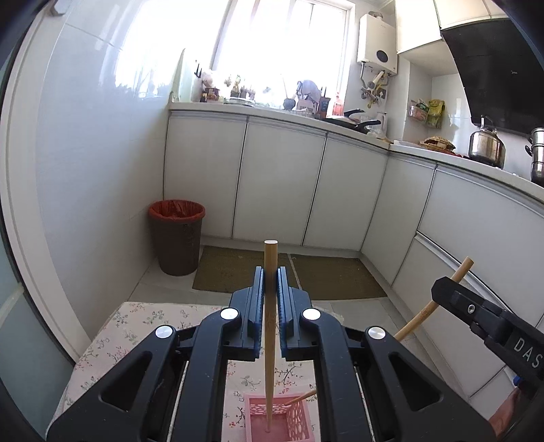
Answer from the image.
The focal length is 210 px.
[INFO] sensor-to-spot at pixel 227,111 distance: 87 cm
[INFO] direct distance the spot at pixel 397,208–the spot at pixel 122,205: 124 cm
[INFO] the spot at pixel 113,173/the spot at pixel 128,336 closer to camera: The spot at pixel 128,336
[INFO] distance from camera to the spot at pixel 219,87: 130 cm
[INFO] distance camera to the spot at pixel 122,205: 61 cm
